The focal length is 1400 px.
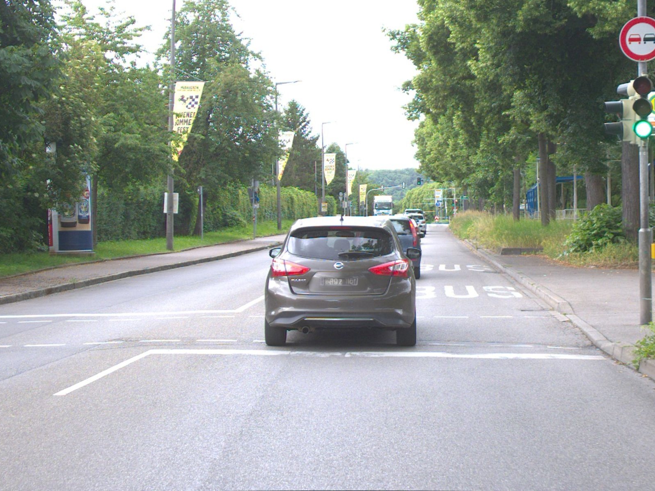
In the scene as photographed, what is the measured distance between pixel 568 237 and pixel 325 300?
31.0 meters

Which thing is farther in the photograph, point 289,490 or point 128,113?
point 128,113

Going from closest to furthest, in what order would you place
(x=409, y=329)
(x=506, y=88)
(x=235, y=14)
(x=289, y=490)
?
(x=289, y=490) < (x=409, y=329) < (x=506, y=88) < (x=235, y=14)

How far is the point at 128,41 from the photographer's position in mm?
49654

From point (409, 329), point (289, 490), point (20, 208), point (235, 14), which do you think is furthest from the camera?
point (235, 14)

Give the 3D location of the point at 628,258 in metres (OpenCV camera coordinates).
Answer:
(7.51, 0.33, 34.96)

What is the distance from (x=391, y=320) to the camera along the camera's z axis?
606 inches

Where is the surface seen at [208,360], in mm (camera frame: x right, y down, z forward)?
(-1261, 1211, 14884)

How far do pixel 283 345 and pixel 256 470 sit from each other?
7.36m

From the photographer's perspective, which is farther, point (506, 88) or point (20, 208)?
point (506, 88)

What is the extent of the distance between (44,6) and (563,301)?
17006 millimetres

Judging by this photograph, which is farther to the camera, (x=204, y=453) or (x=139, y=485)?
(x=204, y=453)

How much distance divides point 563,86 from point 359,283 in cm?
2188

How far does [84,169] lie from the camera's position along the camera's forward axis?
41.0 meters

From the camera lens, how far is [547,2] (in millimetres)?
31752

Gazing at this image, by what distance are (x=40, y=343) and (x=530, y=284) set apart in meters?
14.6

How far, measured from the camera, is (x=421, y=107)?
51.0 meters

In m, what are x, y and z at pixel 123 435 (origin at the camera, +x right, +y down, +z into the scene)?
(-1.45, 1.34, 9.97)

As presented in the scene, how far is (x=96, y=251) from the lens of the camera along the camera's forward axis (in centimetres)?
4451

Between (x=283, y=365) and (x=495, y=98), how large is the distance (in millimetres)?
34568

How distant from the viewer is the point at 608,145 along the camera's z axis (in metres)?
37.6

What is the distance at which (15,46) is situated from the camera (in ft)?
110

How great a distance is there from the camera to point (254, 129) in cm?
7310
